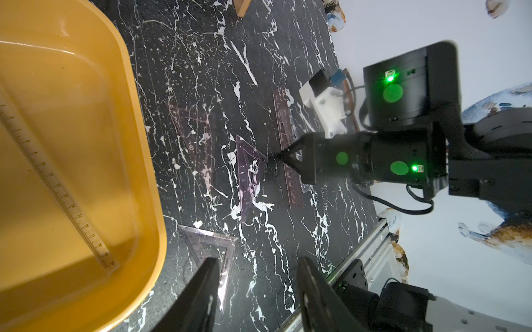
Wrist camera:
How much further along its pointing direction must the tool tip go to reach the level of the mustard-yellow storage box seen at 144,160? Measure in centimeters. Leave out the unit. 8
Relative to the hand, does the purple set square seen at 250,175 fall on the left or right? left
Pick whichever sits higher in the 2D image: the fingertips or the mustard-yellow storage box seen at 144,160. the mustard-yellow storage box seen at 144,160
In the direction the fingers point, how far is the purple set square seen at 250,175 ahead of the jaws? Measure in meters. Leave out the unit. 0.19
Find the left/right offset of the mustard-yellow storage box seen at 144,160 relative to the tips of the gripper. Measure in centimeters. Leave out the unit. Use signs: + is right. -10
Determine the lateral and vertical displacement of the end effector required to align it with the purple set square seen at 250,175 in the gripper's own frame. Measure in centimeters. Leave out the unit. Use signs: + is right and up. -1, -6
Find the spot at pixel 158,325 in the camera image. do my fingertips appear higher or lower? higher
